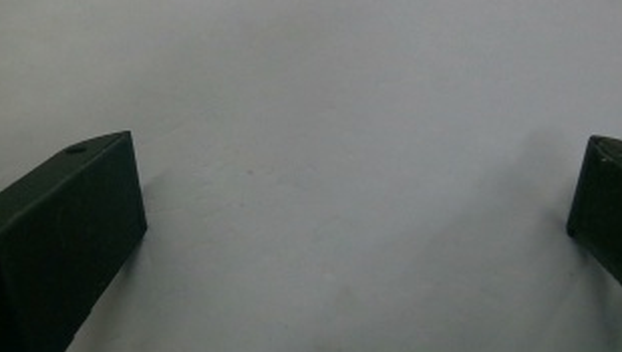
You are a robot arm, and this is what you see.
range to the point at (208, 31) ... 11.7cm.
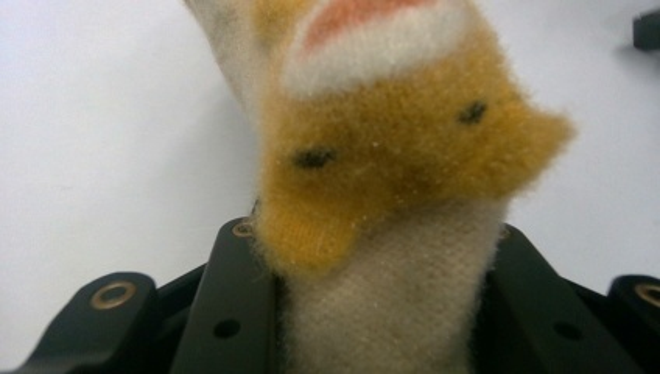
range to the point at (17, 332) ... 13.7cm.
